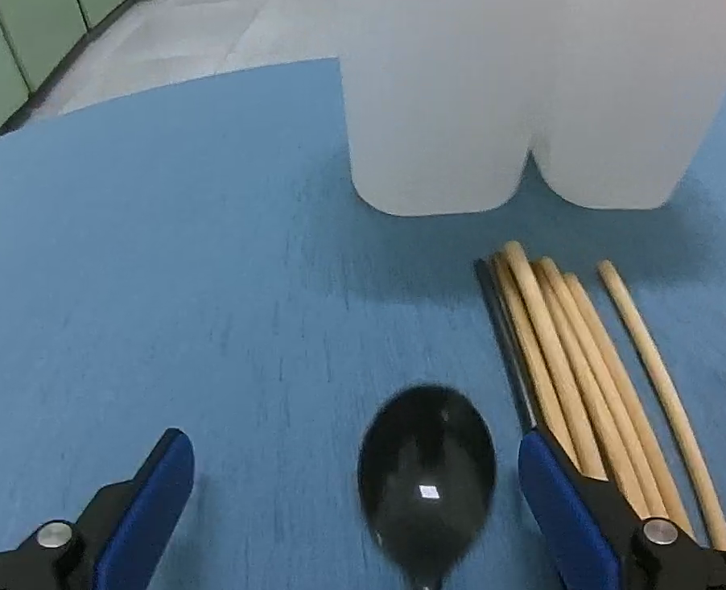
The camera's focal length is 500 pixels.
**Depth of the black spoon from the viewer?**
11.2 cm

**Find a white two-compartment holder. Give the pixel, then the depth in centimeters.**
<517, 26>, 10.9 cm

